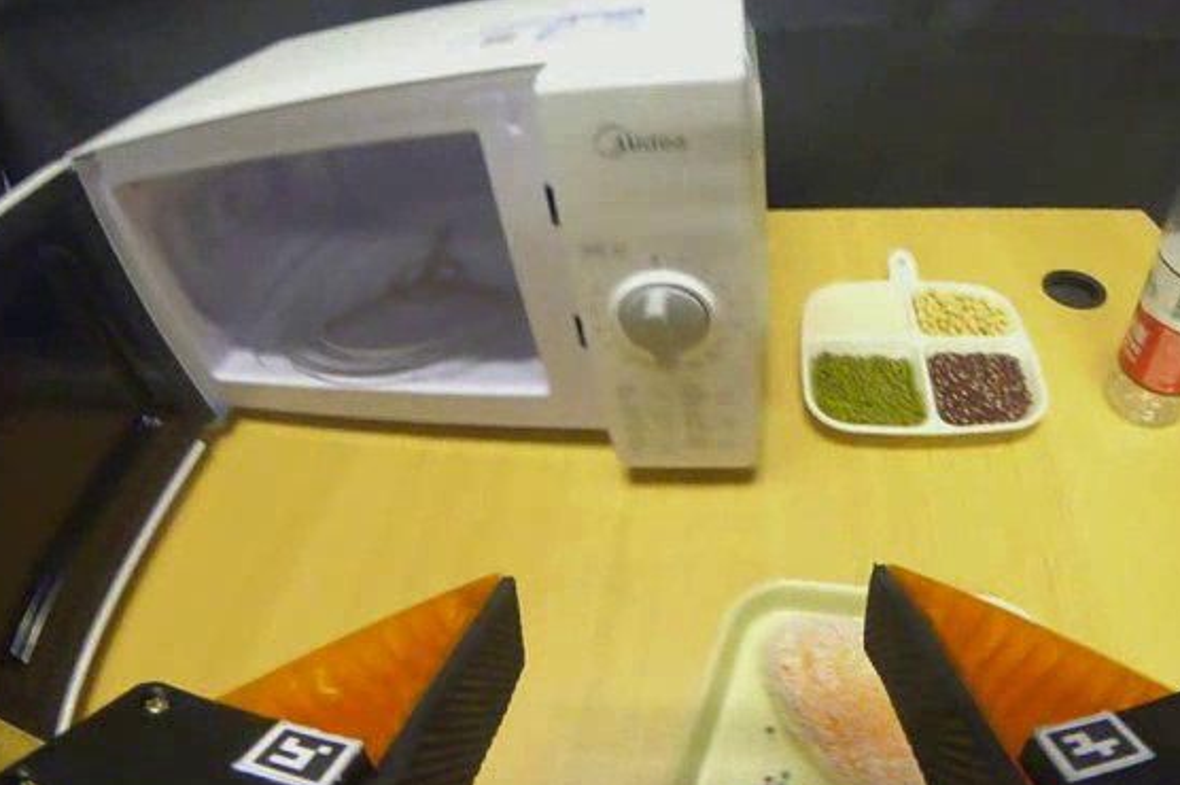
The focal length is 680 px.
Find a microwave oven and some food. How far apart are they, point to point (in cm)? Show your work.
Microwave oven: at (423, 225), depth ≈ 54.5 cm
Food: at (866, 385), depth ≈ 40.4 cm
Offset across the image ≈ 36.1 cm
Depth offset = 54.5 − 40.4 = 14.1 cm
Straight-line distance = √(offset across the image² + depth offset²) = √(36.1² + 14.1²) = 38.8 cm
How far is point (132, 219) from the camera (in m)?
0.33
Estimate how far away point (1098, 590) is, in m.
0.26
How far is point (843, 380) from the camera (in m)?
0.41
